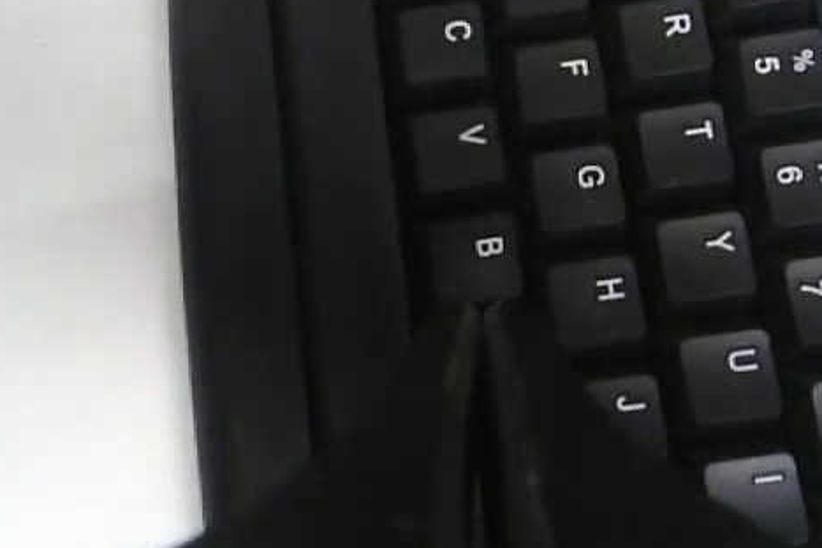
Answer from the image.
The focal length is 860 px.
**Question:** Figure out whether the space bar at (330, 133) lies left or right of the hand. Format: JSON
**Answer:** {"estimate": "left"}

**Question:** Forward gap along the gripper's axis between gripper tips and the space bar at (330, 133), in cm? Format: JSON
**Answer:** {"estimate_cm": 4.1}

